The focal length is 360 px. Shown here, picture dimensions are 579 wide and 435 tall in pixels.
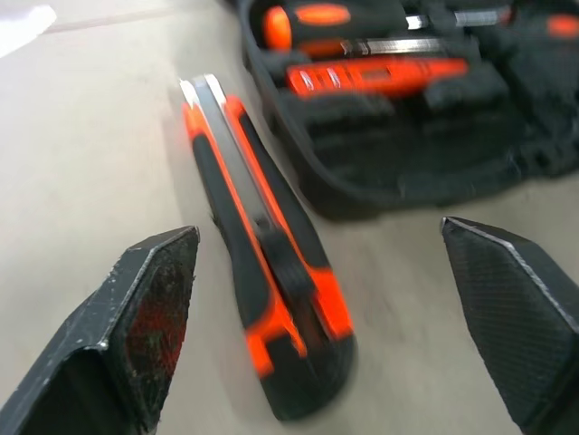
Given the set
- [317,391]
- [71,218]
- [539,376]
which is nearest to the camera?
[539,376]

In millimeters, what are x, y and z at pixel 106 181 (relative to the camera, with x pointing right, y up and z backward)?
(-76, 15, -147)

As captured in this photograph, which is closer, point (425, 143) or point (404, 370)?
point (404, 370)

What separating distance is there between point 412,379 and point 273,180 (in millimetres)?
91

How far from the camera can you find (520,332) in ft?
0.220

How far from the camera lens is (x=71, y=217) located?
13.8 centimetres

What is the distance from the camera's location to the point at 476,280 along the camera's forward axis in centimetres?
8.2

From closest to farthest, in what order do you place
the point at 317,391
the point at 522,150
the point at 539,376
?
the point at 539,376 < the point at 317,391 < the point at 522,150

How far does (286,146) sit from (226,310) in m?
0.074

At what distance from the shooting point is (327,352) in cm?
11.9

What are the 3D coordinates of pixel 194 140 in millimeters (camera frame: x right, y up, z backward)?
(-42, 35, -158)

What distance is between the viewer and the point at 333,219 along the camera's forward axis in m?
0.154

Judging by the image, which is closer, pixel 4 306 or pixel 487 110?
pixel 4 306

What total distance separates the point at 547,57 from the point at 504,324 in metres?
0.216

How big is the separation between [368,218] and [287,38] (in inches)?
4.07

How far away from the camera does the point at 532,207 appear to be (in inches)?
7.01

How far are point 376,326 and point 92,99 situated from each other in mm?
163

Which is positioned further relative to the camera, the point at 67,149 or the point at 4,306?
the point at 67,149

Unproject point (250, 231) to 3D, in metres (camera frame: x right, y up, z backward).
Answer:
(-0.015, -0.005, -0.136)

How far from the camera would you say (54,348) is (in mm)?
55

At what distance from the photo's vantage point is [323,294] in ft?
0.412

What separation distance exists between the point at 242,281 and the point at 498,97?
170 millimetres

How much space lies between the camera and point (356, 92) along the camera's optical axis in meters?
0.167
